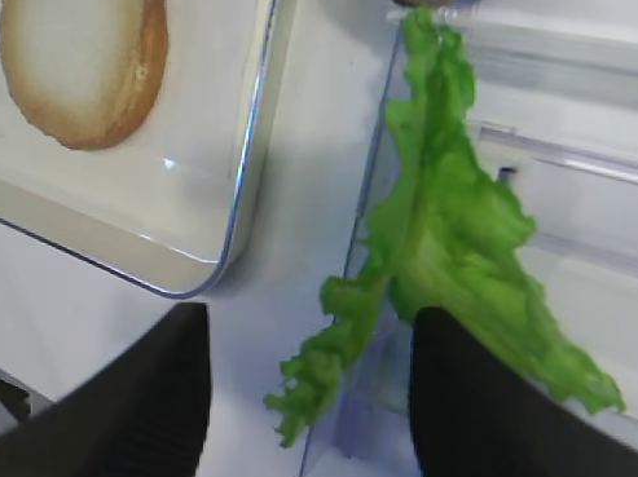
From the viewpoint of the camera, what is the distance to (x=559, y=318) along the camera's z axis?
21.1 centimetres

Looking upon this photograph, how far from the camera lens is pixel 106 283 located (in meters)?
0.311

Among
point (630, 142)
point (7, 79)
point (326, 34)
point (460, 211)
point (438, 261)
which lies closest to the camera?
point (460, 211)

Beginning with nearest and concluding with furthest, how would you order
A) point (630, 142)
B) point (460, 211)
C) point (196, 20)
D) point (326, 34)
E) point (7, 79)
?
point (460, 211), point (630, 142), point (326, 34), point (196, 20), point (7, 79)

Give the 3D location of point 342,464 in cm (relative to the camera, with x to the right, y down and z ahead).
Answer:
(0.9, 9.0, 25.8)

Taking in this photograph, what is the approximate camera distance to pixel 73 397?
3.32 inches

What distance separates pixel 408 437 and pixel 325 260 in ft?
0.241

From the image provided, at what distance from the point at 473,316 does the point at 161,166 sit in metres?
0.174

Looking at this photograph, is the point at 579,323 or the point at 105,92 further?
the point at 105,92

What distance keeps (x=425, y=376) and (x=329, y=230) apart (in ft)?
0.461

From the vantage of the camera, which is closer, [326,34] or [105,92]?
[326,34]

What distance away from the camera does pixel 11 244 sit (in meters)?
0.342

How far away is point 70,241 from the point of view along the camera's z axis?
0.951ft

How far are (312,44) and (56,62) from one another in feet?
0.396

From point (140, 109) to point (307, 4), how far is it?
0.087 metres

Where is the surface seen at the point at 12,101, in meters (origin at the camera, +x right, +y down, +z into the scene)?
(-0.157, -0.071, 0.324)

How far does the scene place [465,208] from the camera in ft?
0.418

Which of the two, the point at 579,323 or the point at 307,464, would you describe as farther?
the point at 307,464

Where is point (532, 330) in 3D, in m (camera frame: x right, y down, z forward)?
(0.044, 0.019, 0.132)

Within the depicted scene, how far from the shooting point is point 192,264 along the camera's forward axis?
27.7cm

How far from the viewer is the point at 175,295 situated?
256 mm

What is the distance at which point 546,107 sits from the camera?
0.204 meters

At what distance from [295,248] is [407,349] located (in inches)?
2.34
